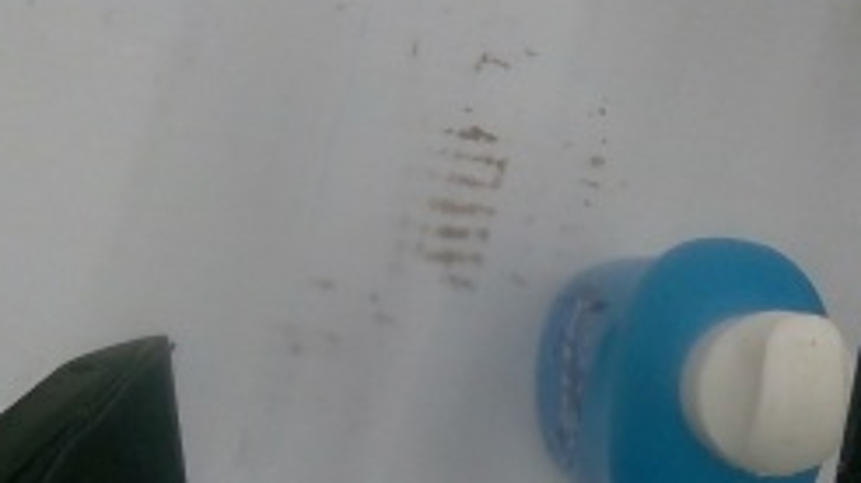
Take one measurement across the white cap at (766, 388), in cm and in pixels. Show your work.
Real size ≈ 3.2 cm
Edges: (766, 313), (766, 474)
Size in pixels = 474 - 313 = 161 px
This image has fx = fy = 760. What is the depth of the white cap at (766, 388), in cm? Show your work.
Depth = focal length × real size / size in pixels = 760 × 3.2 / 161 = 15.1 cm
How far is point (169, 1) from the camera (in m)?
0.344
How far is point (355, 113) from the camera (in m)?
0.341
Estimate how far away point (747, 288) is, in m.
0.172
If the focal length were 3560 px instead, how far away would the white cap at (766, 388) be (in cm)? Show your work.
Depth = focal length × real size / size in pixels = 3560 × 3.2 / 161 = 70.8 cm
